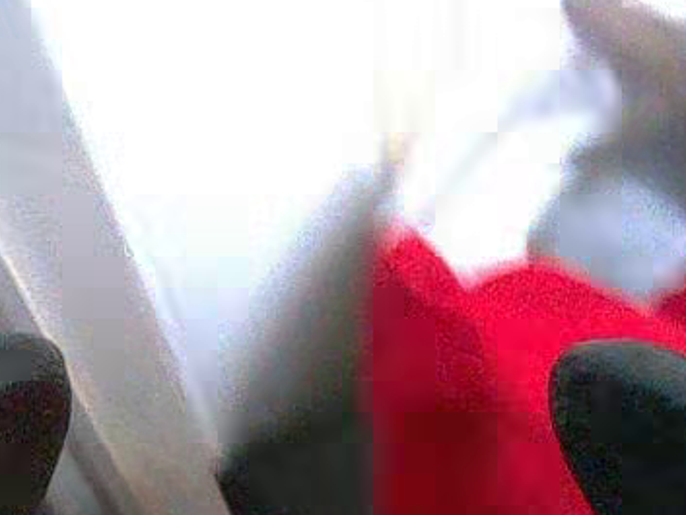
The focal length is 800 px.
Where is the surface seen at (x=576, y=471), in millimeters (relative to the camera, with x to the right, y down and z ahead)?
(30, 28, 104)

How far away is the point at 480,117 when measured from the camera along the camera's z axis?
0.934 feet

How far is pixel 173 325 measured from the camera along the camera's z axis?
0.441 metres

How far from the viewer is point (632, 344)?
9.6cm

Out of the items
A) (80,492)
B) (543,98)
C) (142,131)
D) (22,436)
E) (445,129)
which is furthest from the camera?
(80,492)

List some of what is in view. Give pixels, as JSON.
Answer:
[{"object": "red garment", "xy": [482, 465]}]

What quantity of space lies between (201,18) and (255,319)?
0.630 feet

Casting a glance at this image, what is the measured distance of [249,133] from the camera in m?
0.453

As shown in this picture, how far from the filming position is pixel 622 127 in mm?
341

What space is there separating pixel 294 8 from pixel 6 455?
41.3 centimetres

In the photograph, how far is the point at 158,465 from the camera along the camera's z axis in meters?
0.572

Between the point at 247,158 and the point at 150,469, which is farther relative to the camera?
the point at 150,469

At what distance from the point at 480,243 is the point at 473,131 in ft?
0.148

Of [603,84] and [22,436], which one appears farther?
[603,84]

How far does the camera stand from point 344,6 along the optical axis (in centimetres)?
49.4

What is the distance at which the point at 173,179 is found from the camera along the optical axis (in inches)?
16.30

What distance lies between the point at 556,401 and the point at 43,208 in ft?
1.133

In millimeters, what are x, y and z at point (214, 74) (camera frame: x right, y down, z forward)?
(-69, -97, 418)
